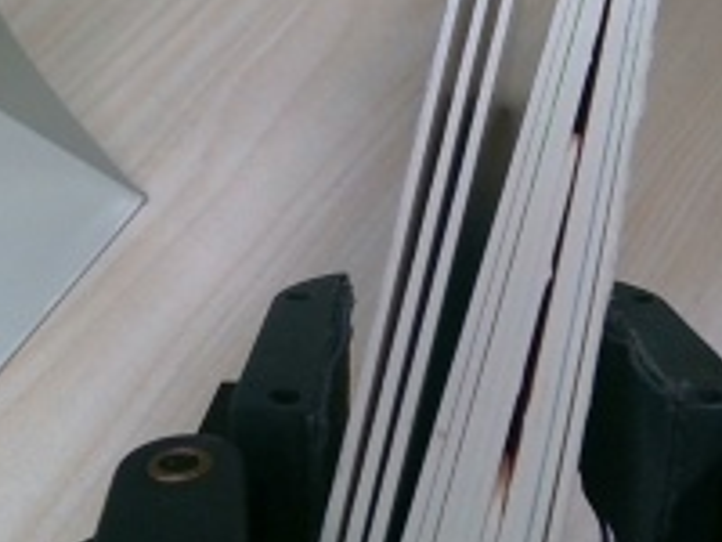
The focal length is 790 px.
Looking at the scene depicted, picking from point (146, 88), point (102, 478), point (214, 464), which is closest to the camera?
point (214, 464)

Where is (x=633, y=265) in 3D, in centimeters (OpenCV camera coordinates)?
(7.6, -0.1, 21.6)

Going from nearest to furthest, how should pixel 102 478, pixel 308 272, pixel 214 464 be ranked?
pixel 214 464, pixel 102 478, pixel 308 272

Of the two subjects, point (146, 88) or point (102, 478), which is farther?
point (146, 88)

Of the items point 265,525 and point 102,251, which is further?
point 102,251

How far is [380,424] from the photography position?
0.244 feet

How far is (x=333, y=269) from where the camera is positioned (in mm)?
216

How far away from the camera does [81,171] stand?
23.0cm

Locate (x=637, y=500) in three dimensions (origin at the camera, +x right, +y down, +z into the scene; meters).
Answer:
(0.028, 0.023, 0.078)

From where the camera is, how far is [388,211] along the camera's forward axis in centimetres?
22.3

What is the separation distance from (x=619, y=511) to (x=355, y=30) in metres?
0.201

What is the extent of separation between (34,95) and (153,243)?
4.9 centimetres

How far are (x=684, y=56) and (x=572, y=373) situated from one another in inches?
8.20

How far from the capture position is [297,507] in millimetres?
76

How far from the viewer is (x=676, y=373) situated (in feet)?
0.249

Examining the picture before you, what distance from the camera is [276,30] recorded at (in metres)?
0.253

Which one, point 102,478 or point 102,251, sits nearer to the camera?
point 102,478

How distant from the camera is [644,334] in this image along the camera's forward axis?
0.278 feet

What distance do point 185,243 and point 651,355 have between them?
0.529 ft

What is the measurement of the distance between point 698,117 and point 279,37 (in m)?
0.132

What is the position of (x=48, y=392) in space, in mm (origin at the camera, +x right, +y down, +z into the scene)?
(-79, 31, 202)

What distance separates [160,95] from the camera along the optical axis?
24.2 centimetres

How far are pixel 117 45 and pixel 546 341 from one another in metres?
0.214
